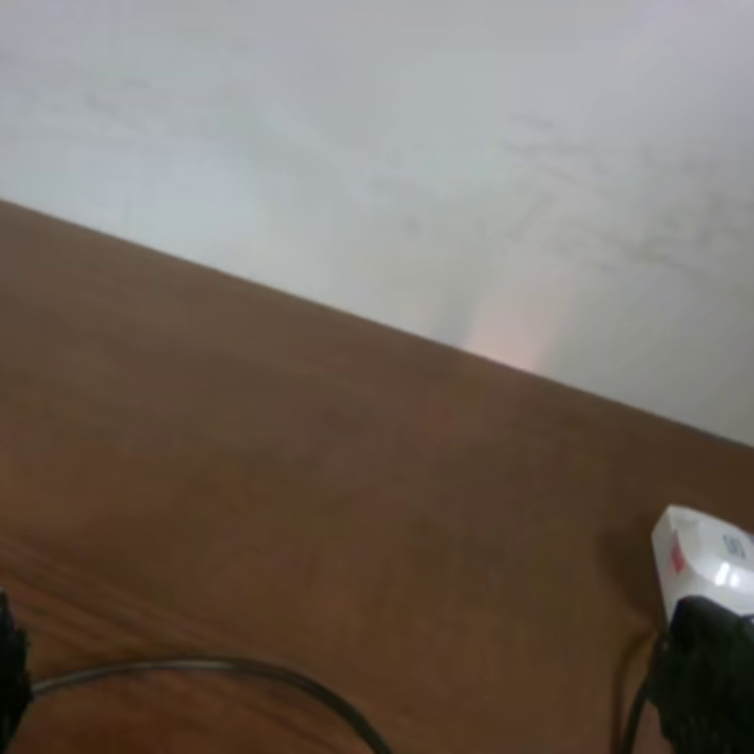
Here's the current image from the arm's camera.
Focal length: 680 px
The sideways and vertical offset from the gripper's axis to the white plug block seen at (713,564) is 18.1 cm right and 15.4 cm down.
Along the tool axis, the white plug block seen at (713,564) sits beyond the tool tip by 19.5 cm.
